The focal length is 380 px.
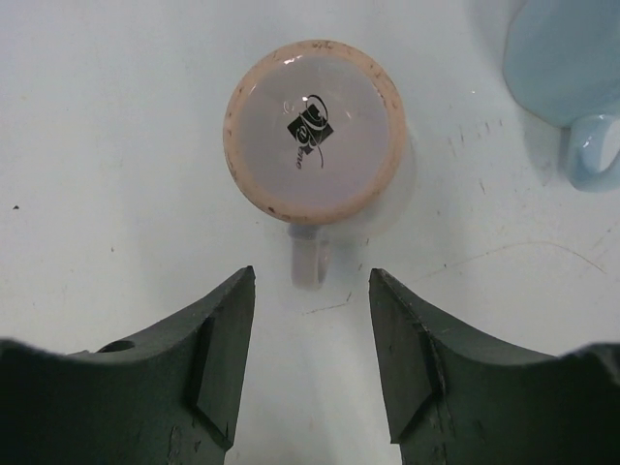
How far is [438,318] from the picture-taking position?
0.310ft

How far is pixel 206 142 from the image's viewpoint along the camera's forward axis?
0.241 meters

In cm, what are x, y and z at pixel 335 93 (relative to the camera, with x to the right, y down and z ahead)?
(0.8, -5.0, 13.4)

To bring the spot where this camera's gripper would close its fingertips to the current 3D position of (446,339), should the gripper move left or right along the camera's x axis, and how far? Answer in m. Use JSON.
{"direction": "right", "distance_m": 0.029}

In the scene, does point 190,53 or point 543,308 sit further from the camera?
point 190,53

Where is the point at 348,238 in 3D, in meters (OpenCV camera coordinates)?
(0.020, 0.002, 0.226)

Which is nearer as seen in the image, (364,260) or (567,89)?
(567,89)

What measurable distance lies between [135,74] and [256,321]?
18.1 cm

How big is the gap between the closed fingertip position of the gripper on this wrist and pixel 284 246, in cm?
8.6

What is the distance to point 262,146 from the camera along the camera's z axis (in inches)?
5.51

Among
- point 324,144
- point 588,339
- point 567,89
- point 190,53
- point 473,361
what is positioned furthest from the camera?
point 190,53

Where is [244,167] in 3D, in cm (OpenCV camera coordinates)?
(-2.5, -2.5, 13.8)

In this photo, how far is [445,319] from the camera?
0.094 m

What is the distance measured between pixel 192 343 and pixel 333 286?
15.3 cm

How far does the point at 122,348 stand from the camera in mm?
76

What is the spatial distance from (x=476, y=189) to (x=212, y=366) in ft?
0.585

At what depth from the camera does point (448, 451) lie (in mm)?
70

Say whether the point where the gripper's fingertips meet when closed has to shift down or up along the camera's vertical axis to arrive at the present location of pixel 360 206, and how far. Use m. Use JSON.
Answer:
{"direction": "up", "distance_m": 0.027}

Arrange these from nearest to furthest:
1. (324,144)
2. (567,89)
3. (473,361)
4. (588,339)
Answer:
1. (473,361)
2. (324,144)
3. (567,89)
4. (588,339)

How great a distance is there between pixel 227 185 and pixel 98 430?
20.0 cm

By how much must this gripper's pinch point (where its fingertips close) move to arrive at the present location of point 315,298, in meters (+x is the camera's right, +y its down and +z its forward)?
(0.002, 0.022, 0.080)

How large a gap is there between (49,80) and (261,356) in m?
0.239

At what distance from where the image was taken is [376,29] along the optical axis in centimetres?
22.1

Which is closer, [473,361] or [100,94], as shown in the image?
[473,361]

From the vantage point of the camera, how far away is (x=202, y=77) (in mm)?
241

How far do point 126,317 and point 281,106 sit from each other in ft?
0.629

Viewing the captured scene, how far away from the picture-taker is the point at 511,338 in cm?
21.0
